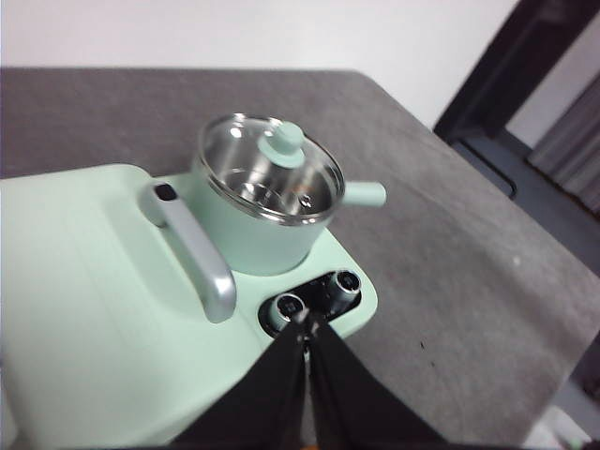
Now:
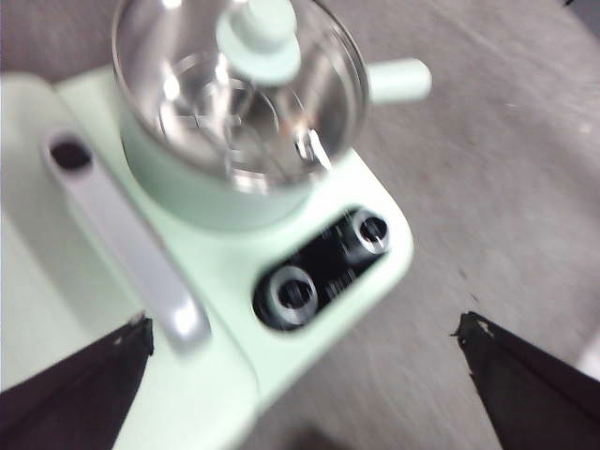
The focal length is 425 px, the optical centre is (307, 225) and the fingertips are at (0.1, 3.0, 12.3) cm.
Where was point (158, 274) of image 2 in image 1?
[210, 256]
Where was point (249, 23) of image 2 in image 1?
[279, 135]
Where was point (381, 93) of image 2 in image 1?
[352, 197]
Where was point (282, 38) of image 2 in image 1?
[296, 145]
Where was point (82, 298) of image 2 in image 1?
[154, 281]
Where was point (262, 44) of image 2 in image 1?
[284, 148]
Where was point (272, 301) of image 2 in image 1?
[273, 311]
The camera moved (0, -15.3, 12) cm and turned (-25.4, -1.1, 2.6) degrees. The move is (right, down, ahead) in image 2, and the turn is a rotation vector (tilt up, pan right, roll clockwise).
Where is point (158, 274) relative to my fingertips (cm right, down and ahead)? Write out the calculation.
In image 1: (210, 256)
Lens distortion: small
With the camera's turn undone = (210, 256) rotated by (25.4, 1.1, -2.6) degrees = (210, 65)
Disparity in y = 65 - 274 = -209 px
Pixels from centre = 65 - 225 = -160 px
Depth = (focal length × move down - pixels from centre × move ahead) / disparity = (425 × (-15.3) - (-160) × 12) / (-209) = (-6502.5 - (-1920)) / (-209) = -4582.5 / (-209) = 21.9 cm
Right of the camera = (x - centre x) × depth / focal length = (158 - 307) × 21.9 / 425 = -7.7 cm
Down from the camera = (y - centre y) × depth / focal length = (274 - 225) × 21.9 / 425 = 2.5 cm
From the fingertips = (right, down, depth) - fingertips = (-7.7, 2.5, 21.9) - (0.1, 3.0, 12.3) = (-7.8, -0.5, 9.6) cm
Would the fingertips close on that exact spot? no
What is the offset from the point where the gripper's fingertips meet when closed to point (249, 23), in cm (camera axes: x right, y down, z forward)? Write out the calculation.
In image 1: (279, 135)
Lens distortion: small
With the camera's turn undone = (279, 135) rotated by (25.4, 1.1, -2.6) degrees = (272, -97)
Disparity in y = -97 - 23 = -120 px
Pixels from centre = -97 - 225 = -322 px
Depth = (focal length × move down - pixels from centre × move ahead) / disparity = (425 × (-15.3) - (-322) × 12) / (-120) = (-6502.5 - (-3864)) / (-120) = -2638.5 / (-120) = 22.0 cm
Right of the camera = (x - centre x) × depth / focal length = (249 - 307) × 22.0 / 425 = -3.0 cm
Down from the camera = (y - centre y) × depth / focal length = (23 - 225) × 22.0 / 425 = -10.5 cm
From the fingertips = (right, down, depth) - fingertips = (-3.0, -10.5, 22.0) - (0.1, 3.0, 12.3) = (-3.1, -13.5, 9.7) cm
Would the fingertips close on that exact spot? no
